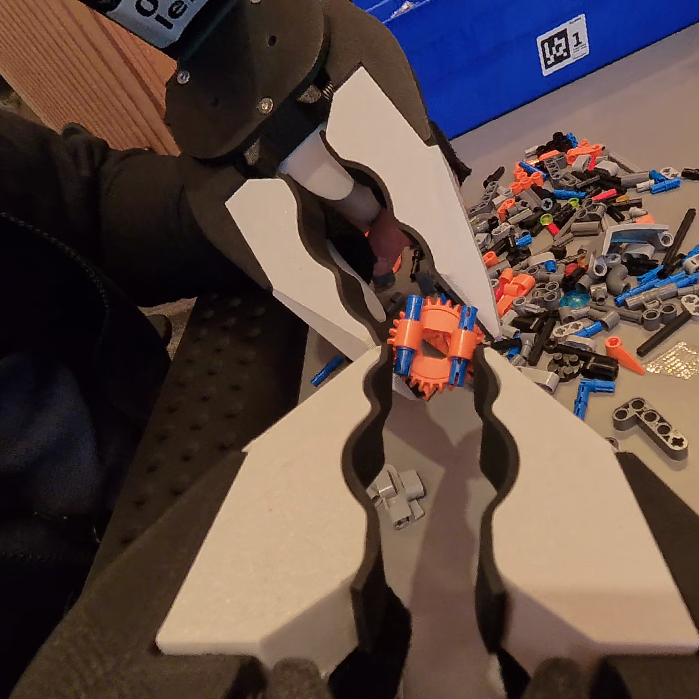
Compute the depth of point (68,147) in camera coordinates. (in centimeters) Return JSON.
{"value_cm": 43.3}

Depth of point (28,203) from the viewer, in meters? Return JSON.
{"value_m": 0.390}

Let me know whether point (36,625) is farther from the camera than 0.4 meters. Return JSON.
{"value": false}

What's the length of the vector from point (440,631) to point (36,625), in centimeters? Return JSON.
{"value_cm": 19.6}

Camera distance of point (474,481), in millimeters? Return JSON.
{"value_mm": 217}

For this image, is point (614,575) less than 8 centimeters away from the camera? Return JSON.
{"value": true}

